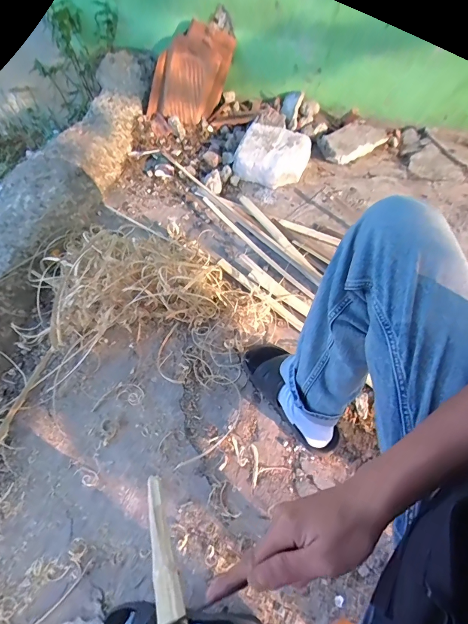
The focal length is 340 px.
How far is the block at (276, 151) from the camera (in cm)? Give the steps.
Edge pixels: (238, 145), (306, 165)
True size ~ 25.7 cm
Size in pixels = sqrt((306 - 238)**2 + (165 - 145)**2) = 71 px
Distance = focal length * true size / size in pixels = 340 * 25.7 / 71 = 123.1 cm
